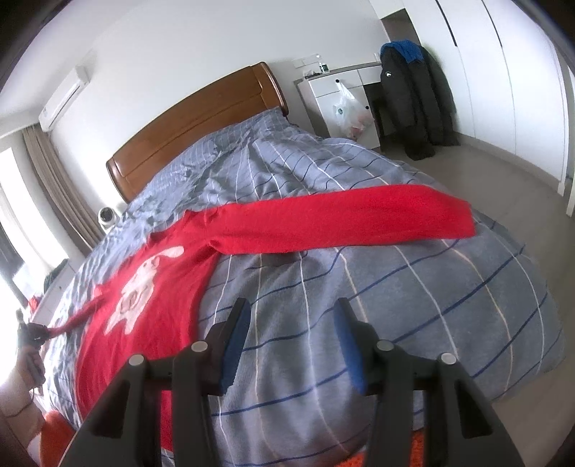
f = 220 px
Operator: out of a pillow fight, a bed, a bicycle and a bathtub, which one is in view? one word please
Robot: bed
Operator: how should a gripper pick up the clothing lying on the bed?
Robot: pinch the fabric gently and lift slowly
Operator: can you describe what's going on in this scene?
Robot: it's a bedroom with a red long-sleeved top spread out on a bed with a grey patterned cover. behind it there's a wooden headboard, a white desk with a plastic bag hanging from it, and dark clothing draped nearby. black gripper fingers are visible at the bottom of the view.
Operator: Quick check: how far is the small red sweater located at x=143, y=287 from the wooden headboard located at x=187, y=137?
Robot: roughly 66.7 inches
